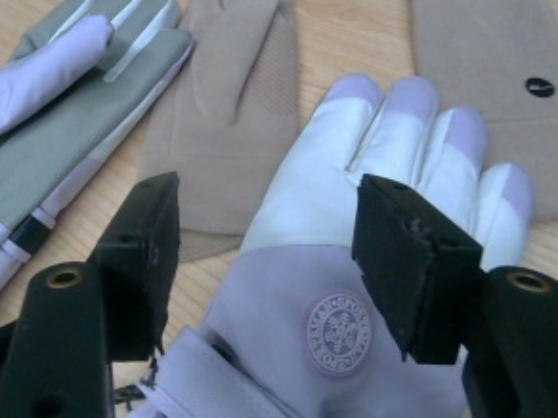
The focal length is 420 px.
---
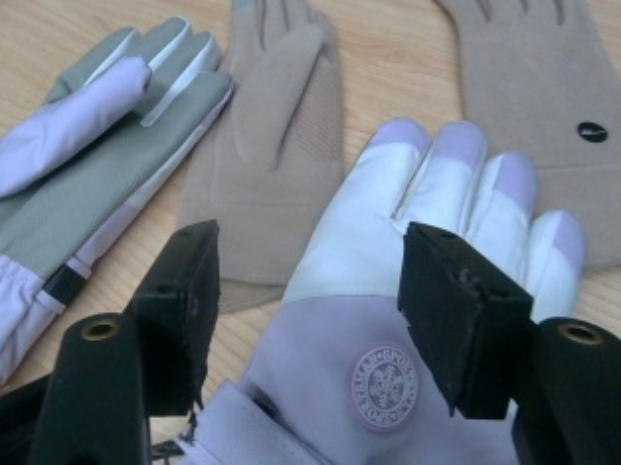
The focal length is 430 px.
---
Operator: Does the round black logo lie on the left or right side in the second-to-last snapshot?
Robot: Right.
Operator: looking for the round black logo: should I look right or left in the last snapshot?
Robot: Right.
